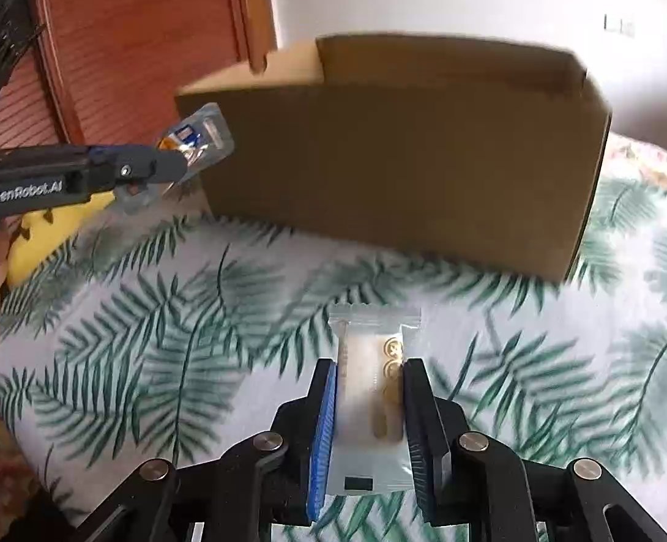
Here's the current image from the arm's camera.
Is the spot at (50, 181) more distant from the camera than 2.2 inches?
Yes
Depth reading at the spot at (439, 297)? Round it.
Around 9 inches.
How much distance separates the camera from the spot at (139, 4)? Round it.
About 28 inches.
the depth at the spot at (253, 93)? Round it.
9 inches, roughly.
